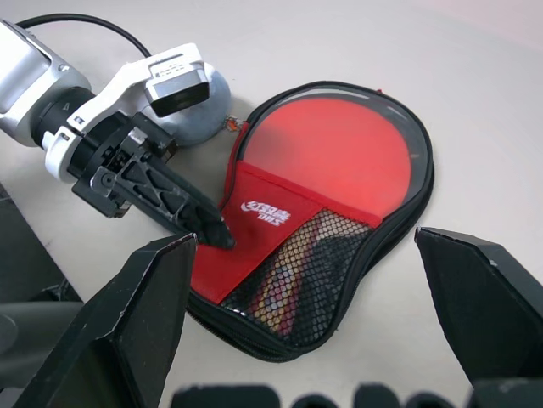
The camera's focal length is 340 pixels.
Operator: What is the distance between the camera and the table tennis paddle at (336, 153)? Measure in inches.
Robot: Approximately 12.1 inches.
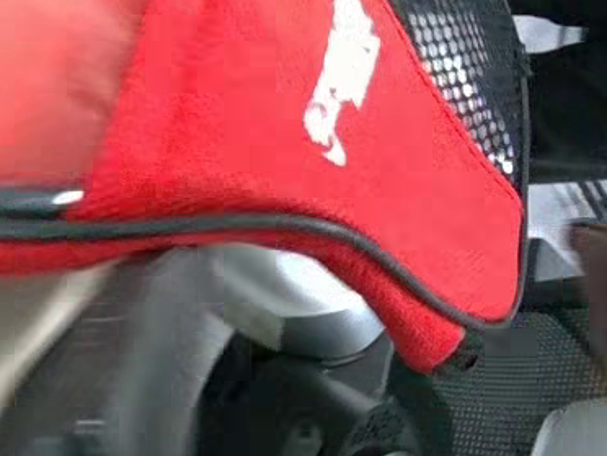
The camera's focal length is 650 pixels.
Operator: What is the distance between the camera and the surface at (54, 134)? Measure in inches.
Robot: Approximately 3.9 inches.
